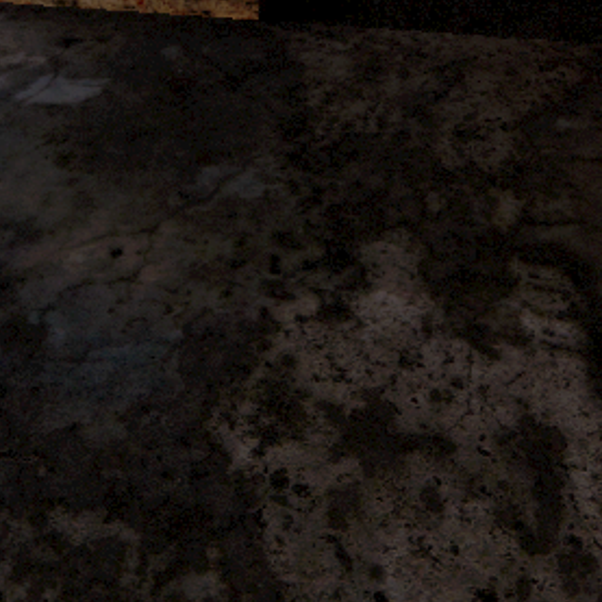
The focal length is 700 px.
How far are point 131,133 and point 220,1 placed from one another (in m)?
1.36

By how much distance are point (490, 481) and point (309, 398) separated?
522 millimetres

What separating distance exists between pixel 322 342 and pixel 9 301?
1.02 meters

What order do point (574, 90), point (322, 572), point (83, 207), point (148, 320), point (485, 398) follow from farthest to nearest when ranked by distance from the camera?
point (574, 90)
point (83, 207)
point (148, 320)
point (485, 398)
point (322, 572)

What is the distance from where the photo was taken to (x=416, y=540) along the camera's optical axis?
1.70 meters

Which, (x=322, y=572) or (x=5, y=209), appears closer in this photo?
(x=322, y=572)

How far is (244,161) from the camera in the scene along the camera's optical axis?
9.37ft

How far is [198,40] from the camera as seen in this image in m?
3.77

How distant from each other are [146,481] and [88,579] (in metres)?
0.24

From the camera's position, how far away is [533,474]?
1.79 m

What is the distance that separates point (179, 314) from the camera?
2255 millimetres

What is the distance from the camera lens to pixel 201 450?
190cm

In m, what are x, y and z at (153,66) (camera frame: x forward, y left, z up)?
(3.54, 0.76, 1.23)

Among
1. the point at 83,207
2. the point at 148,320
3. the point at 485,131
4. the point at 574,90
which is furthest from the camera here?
the point at 574,90

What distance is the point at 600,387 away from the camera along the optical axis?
1952mm

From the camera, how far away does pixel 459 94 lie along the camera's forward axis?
126 inches

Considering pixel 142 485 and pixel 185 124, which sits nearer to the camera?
pixel 142 485

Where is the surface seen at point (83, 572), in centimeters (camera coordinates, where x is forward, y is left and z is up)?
(171, 46, -57)

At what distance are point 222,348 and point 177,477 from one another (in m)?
0.41

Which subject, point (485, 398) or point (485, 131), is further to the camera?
point (485, 131)

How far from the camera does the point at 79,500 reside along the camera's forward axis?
1.83m

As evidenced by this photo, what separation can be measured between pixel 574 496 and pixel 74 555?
1169mm

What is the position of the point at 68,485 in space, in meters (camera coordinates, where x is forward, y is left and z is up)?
(1.86, 0.55, -0.43)
